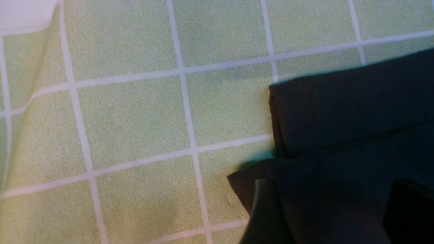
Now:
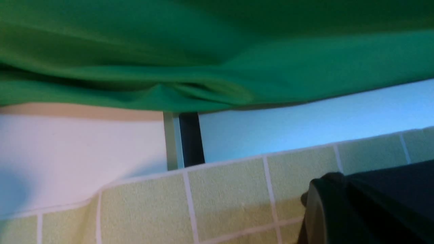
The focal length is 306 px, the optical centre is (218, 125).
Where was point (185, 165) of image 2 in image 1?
out of view
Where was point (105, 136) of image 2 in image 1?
out of view
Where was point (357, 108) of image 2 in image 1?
out of view
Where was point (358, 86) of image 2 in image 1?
out of view
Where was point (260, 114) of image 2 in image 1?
out of view
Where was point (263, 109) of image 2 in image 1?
out of view
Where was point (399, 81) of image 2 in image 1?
out of view
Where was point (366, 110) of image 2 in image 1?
out of view
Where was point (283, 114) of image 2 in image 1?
out of view
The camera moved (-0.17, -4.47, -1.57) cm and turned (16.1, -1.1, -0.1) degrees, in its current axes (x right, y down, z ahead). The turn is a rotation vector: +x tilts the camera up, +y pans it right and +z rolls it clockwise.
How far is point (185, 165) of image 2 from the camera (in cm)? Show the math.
Same point in image 1: out of view, so can't triangulate
Estimated depth: about 16.6 cm
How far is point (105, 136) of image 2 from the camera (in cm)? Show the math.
Same point in image 1: out of view, so can't triangulate
Estimated depth: about 17.0 cm
